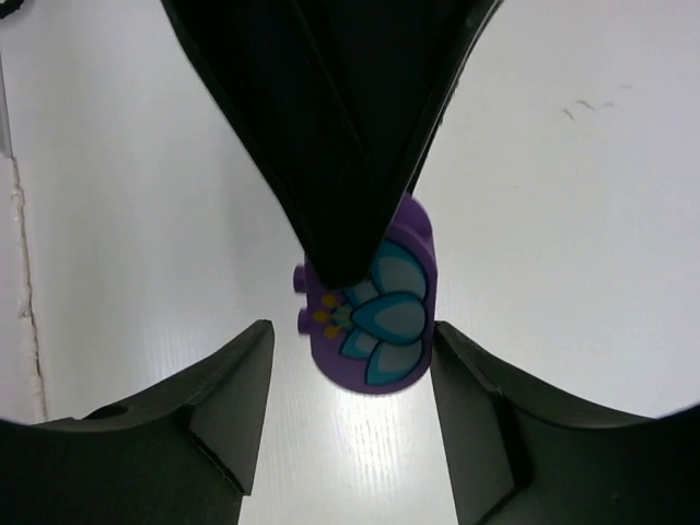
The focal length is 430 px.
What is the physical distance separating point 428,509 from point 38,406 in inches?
13.19

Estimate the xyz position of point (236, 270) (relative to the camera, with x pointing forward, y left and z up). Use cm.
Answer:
(35.5, 10.0, -0.2)

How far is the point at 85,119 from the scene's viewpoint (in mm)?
345

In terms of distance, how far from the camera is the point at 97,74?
13.58 inches

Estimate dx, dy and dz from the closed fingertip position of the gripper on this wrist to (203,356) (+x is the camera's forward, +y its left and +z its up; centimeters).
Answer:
(20.6, 12.5, -5.1)

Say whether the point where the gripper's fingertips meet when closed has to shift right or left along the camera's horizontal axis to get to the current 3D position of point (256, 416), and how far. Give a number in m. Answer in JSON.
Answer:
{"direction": "left", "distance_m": 0.026}

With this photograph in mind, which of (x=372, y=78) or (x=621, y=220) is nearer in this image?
(x=372, y=78)

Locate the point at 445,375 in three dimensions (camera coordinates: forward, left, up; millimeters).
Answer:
(124, -25, -31)

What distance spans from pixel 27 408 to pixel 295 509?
0.234m

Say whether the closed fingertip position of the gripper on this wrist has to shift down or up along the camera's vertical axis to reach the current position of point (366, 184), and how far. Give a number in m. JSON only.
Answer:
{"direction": "up", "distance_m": 0.040}

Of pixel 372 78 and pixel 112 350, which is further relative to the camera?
pixel 112 350

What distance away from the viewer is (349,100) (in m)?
0.086

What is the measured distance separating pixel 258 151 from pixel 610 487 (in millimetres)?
84

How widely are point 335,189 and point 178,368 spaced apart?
0.310 metres

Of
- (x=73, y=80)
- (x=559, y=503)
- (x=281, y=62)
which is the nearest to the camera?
(x=559, y=503)

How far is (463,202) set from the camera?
1.196 ft

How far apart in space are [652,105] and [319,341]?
397 mm

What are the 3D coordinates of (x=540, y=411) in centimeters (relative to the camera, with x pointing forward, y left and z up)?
(7.1, -3.0, -2.4)

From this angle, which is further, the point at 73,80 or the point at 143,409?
the point at 73,80

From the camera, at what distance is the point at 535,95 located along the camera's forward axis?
1.200 ft

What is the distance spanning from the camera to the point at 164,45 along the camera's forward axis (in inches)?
13.65

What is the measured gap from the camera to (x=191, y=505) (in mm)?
75

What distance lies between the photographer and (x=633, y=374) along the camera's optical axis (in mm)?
377

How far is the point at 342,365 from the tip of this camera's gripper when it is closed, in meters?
0.018

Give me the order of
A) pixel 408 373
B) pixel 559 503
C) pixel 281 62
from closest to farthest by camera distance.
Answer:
pixel 559 503, pixel 281 62, pixel 408 373

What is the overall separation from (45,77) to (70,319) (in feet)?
0.647

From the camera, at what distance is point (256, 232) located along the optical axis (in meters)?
0.355
